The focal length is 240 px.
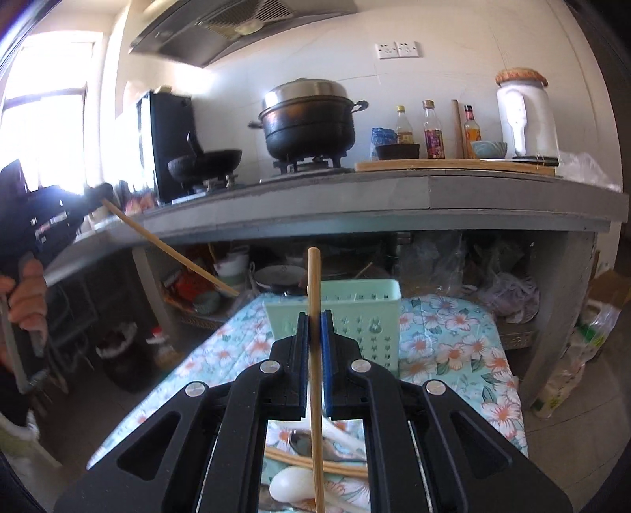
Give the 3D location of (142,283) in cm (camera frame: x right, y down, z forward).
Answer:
(-73.9, 10.0, 86.7)

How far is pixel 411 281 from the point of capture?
0.632 metres

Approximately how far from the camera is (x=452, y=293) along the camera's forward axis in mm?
571

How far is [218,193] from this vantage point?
531mm

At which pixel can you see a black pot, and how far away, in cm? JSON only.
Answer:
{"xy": [312, 126], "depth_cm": 55.8}

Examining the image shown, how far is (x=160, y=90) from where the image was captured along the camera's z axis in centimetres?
79.5

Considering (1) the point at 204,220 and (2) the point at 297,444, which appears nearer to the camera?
(2) the point at 297,444

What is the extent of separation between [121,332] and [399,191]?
1.293 meters

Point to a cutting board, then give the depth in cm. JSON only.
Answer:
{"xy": [454, 166], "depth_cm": 35.7}

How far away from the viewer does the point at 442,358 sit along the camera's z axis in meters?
0.321

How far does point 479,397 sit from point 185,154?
141.8 cm

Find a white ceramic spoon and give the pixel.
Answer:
[292,485]

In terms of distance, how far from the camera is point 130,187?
3.409ft

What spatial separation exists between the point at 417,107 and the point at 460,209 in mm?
655

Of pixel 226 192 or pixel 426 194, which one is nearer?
pixel 426 194

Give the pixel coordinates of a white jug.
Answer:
[525, 122]

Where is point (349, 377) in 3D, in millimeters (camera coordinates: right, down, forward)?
(11, 36, 69)

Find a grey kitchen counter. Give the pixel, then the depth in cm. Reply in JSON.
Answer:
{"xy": [394, 193], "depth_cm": 38.7}

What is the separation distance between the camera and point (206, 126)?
107.2 cm

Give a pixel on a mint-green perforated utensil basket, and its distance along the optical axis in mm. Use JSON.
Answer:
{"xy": [355, 312], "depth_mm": 294}

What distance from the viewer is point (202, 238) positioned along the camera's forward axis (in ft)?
2.071

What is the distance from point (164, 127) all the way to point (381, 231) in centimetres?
112.2
